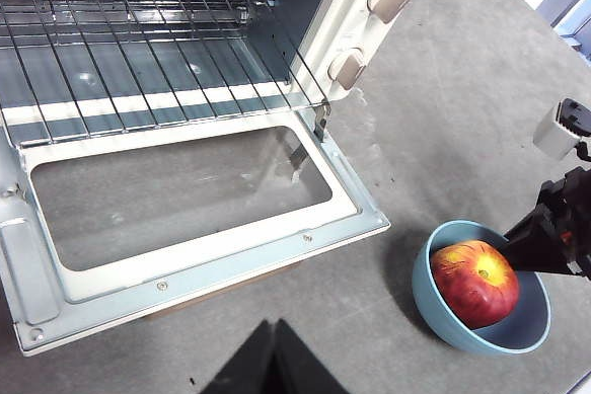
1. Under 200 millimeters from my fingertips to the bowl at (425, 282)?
No
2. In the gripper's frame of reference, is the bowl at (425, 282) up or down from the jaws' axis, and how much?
Down by 111 millimeters
